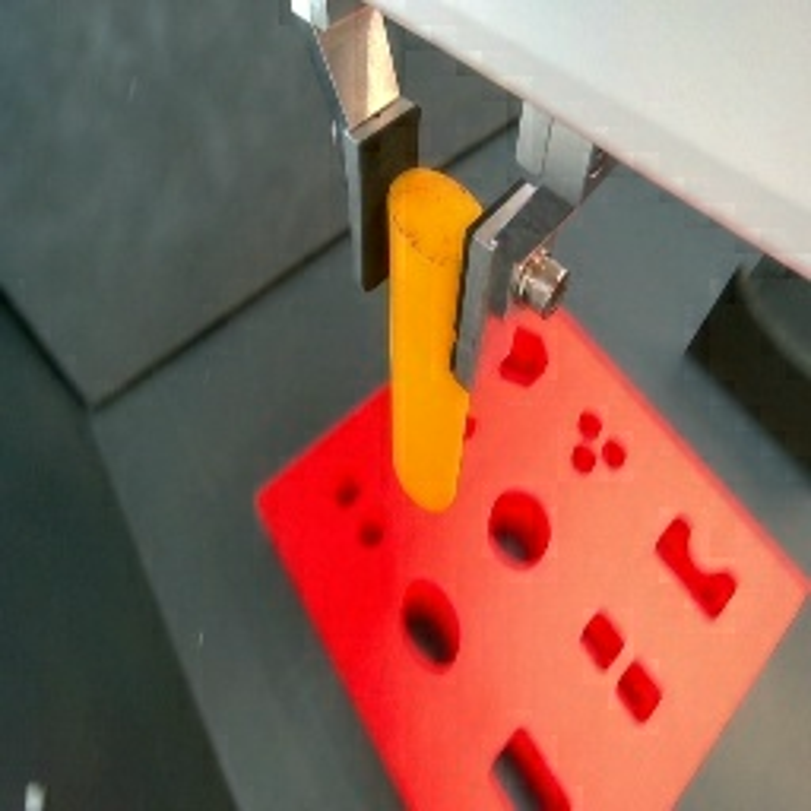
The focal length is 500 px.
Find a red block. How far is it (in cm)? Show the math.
Pixel: (593, 609)
Endpoints: (368, 729), (694, 458)
Size in the image = sqrt((694 - 368)^2 + (729 - 458)^2) = 424 px
Physical size ≈ 23.2 cm
Distance = focal length * physical size / size in the image = 500 * 23.2 / 424 = 27.4 cm
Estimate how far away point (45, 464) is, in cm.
29.8
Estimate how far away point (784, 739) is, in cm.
29.0
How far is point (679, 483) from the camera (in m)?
0.303
